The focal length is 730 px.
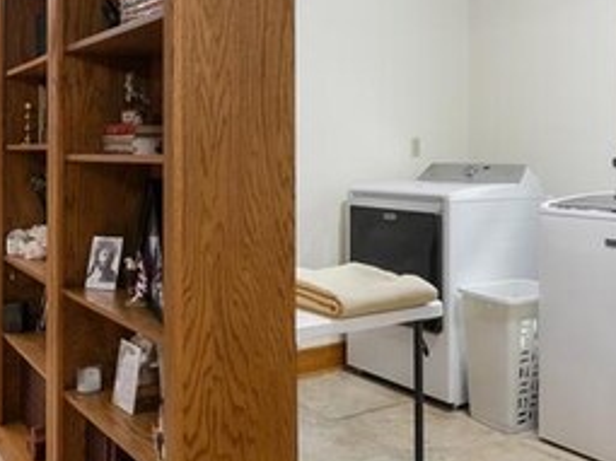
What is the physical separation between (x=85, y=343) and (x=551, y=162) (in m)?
2.63

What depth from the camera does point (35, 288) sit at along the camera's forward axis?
283cm

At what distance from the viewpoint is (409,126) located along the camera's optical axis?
408cm

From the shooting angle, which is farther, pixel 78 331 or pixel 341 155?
pixel 341 155

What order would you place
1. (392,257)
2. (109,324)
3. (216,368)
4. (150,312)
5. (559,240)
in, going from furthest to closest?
(392,257) → (559,240) → (109,324) → (150,312) → (216,368)

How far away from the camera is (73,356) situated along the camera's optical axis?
2.18m

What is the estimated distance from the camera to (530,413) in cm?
324

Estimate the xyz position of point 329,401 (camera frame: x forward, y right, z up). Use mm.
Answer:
(3487, 91, -765)

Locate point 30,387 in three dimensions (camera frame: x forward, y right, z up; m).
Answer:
(2.75, -1.03, -0.56)

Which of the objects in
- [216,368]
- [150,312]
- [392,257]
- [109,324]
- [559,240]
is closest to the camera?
[216,368]

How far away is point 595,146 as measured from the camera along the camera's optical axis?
12.0 ft

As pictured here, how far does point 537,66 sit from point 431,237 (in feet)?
4.11

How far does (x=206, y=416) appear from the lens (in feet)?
4.81

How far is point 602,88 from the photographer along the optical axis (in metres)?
3.59

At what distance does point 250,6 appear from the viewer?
141 centimetres

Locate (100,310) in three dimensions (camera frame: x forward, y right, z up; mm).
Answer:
(1873, -531, -195)

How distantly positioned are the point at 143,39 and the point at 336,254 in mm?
2308

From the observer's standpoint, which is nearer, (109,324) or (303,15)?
(109,324)

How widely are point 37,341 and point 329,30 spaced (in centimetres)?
211

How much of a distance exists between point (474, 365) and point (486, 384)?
0.32 ft

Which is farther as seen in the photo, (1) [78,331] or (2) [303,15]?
(2) [303,15]

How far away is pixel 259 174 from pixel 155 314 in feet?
1.85

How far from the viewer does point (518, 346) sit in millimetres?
3151
